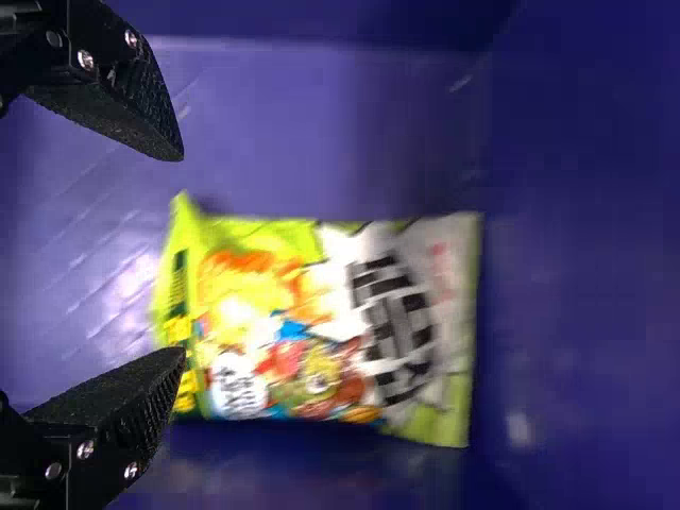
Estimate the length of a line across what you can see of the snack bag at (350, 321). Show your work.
Physical size ≈ 23.9 cm
Endpoints: (151, 307), (475, 330)
Size in the image = √((475 - 151)² + (330 - 307)²) = 325 px
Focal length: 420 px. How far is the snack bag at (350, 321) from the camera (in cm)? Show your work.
Distance = focal length · physical size / size in the image = 420 · 23.9 / 325 = 30.9 cm
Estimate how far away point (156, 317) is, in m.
0.304
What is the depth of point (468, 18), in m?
0.305
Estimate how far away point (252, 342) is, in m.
0.281
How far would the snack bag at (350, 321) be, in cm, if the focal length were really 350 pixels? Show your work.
Distance = focal length · physical size / size in the image = 350 · 23.9 / 325 = 25.7 cm
